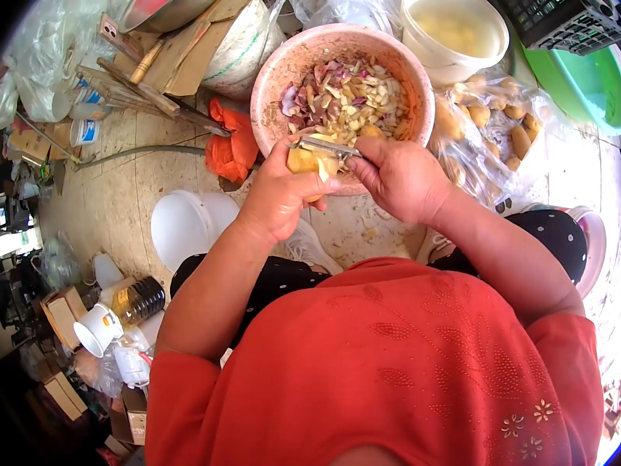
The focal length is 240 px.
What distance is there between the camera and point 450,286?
0.602 ft

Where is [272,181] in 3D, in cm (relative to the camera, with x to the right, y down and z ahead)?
(-3.8, -5.0, 22.9)

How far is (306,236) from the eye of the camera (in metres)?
0.650

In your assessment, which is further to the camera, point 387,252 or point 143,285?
point 143,285

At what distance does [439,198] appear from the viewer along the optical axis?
210 millimetres

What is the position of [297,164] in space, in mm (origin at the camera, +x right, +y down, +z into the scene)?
(-14, -73, 247)

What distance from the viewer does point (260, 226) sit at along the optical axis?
240 mm

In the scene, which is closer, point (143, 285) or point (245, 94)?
point (245, 94)

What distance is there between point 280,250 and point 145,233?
658 millimetres

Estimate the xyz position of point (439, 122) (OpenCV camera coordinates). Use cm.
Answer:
(31.3, -27.0, 47.7)

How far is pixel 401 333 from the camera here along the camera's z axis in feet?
0.548

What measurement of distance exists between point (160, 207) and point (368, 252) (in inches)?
23.88

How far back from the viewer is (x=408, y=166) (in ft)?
0.687

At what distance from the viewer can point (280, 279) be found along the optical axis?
45.5cm

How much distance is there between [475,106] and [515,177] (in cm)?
21.6

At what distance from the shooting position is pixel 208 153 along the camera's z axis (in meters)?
0.680

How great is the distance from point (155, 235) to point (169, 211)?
0.102 meters

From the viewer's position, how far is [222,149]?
680mm

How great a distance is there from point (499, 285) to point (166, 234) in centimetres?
71.5

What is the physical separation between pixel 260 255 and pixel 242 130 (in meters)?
0.504
